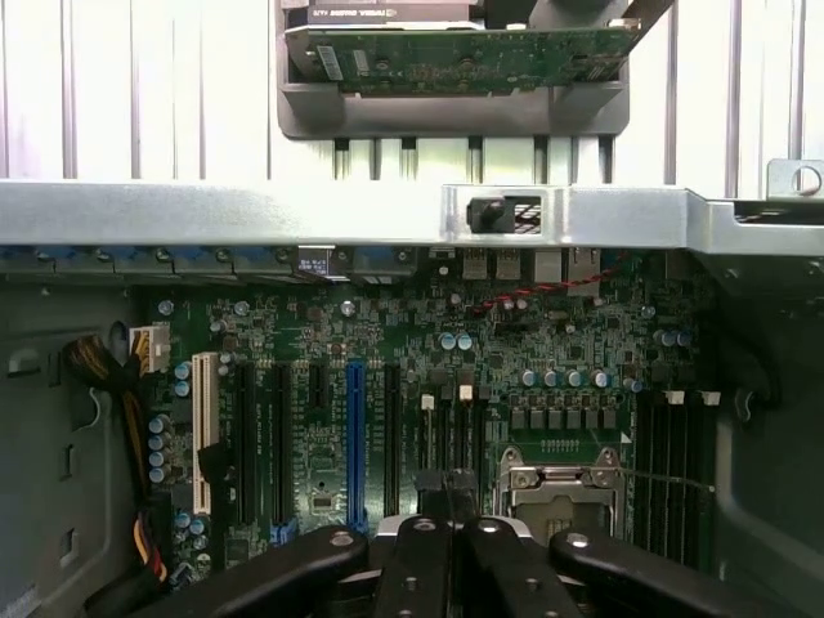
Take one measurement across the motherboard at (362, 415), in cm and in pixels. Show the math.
True size ≈ 30.5 cm
Edges: (149, 424), (712, 402)
Size in the image = sqrt((712 - 149)^2 + (424 - 402)^2) = 563 px
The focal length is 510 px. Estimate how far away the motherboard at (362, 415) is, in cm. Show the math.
Distance = focal length * true size / size in the image = 510 * 30.5 / 563 = 27.6 cm
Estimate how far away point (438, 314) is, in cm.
28.4
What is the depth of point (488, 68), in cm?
24.7
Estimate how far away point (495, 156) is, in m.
0.300
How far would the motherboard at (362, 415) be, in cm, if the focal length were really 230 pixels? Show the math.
Distance = focal length * true size / size in the image = 230 * 30.5 / 563 = 12.5 cm
